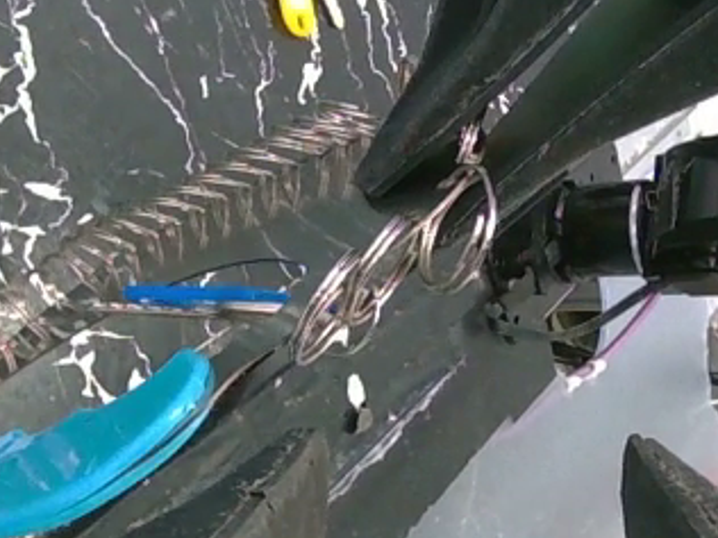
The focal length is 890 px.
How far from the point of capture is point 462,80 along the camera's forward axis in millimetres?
156

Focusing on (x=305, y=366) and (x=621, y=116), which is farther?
(x=305, y=366)

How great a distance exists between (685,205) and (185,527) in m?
0.455

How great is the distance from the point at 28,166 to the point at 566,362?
395mm

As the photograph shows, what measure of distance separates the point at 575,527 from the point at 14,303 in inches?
17.21

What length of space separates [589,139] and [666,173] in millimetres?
388

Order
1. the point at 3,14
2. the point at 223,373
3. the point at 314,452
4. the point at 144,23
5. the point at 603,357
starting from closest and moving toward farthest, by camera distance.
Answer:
the point at 314,452, the point at 3,14, the point at 144,23, the point at 223,373, the point at 603,357

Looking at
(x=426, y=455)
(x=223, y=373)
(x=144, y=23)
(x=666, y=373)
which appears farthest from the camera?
(x=666, y=373)

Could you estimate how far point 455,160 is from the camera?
16.8 cm

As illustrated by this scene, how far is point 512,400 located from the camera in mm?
541

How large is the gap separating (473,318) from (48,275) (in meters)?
0.267

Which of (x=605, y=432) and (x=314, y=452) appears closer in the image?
(x=314, y=452)

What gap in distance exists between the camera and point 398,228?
162 mm

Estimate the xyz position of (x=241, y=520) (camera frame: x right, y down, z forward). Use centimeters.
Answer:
(-1.3, 2.8, 10.0)

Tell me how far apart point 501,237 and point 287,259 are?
187 millimetres

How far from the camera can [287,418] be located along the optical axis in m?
0.402

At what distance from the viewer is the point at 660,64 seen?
0.476 ft

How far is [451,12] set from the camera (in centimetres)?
17.7

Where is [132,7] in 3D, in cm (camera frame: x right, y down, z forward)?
(-8.1, -9.4, 34.6)

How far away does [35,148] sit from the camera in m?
0.314

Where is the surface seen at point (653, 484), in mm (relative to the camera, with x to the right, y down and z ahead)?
(39, 28, 112)

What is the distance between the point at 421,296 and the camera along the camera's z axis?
0.481 m

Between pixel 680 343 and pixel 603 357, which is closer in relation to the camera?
pixel 603 357
